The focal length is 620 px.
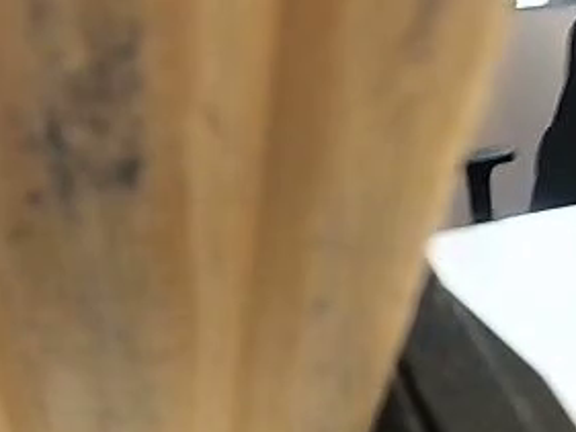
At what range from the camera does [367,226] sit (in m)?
0.058

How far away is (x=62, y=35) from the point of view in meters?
0.044

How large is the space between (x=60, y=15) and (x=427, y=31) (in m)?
0.028

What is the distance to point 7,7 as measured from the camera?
0.141 feet

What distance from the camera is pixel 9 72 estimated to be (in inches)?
1.78

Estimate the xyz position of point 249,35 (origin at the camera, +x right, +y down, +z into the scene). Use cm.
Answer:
(-0.3, -1.4, 4.8)

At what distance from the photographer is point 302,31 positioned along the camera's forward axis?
0.162ft

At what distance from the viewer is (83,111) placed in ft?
0.155

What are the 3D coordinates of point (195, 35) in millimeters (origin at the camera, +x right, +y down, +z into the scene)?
(-7, -14, 47)

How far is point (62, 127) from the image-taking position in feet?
0.156

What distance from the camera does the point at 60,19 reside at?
4.4 centimetres

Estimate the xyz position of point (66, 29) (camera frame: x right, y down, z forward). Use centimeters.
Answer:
(-1.7, -1.4, 4.4)

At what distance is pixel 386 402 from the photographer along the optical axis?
0.066 meters
